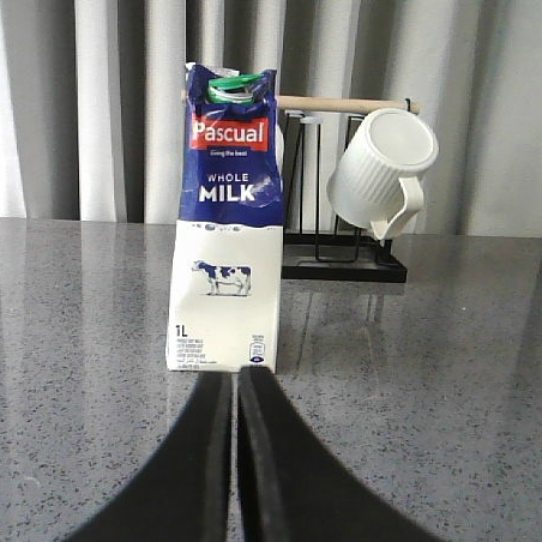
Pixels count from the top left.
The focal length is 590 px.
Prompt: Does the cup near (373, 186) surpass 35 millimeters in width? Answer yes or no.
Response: Yes.

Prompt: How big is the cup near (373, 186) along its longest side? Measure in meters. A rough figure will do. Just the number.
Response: 0.12

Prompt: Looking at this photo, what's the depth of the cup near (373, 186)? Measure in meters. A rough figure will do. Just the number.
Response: 0.55

